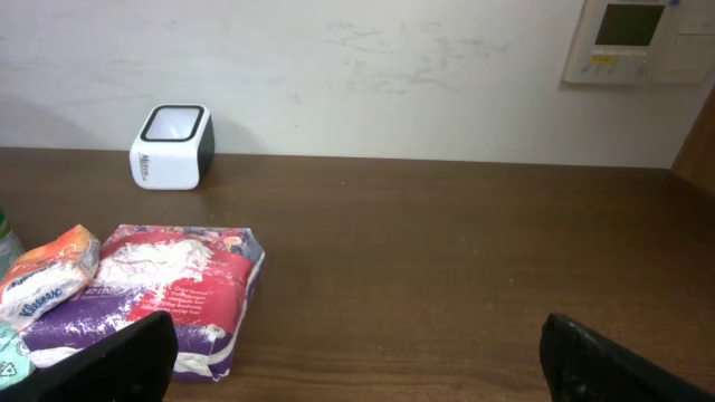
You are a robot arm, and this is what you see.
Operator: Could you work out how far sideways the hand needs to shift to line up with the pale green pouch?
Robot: left 22.1 cm
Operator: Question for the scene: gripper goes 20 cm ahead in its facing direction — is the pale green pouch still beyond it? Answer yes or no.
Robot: no
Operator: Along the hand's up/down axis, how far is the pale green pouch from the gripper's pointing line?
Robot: down 12.9 cm
